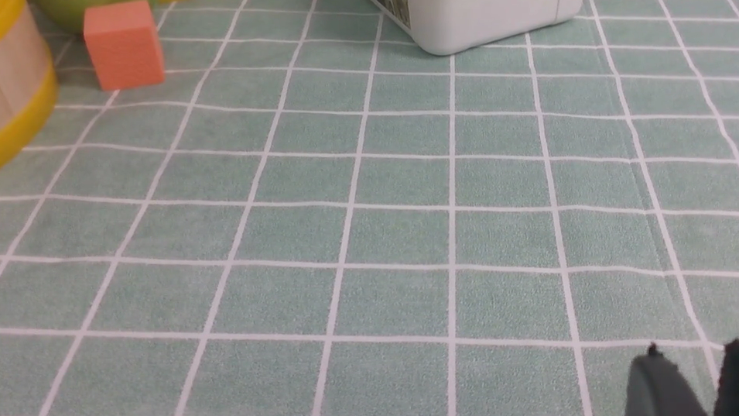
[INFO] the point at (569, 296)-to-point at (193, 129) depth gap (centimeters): 10.7
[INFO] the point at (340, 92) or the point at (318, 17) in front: point at (340, 92)
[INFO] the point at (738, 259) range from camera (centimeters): 29.5
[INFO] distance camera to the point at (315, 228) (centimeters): 32.6
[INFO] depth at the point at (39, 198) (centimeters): 35.3
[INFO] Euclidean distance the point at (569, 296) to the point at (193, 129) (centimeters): 22.2
